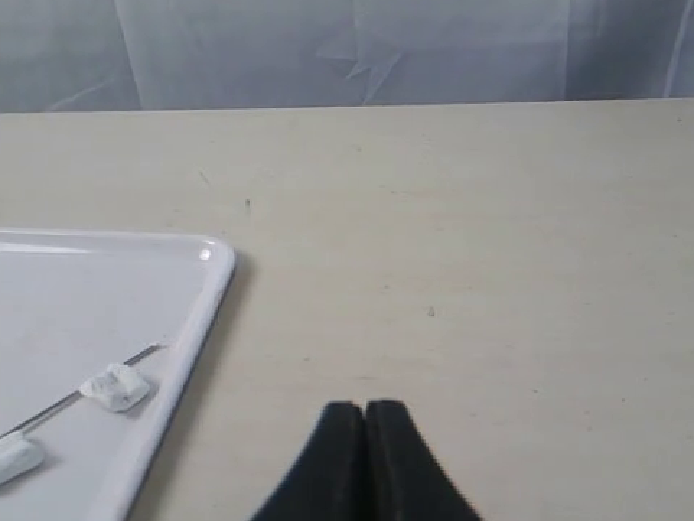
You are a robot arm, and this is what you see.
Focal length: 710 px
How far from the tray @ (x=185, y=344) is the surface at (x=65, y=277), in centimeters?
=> 11.4 cm
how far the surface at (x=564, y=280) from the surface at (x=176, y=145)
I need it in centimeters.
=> 35.4 cm
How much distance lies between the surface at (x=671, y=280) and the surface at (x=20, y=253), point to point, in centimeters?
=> 42.0 cm
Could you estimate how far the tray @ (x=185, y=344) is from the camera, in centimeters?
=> 39.5 cm
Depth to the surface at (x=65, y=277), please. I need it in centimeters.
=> 45.7 cm
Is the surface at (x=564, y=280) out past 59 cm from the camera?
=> No
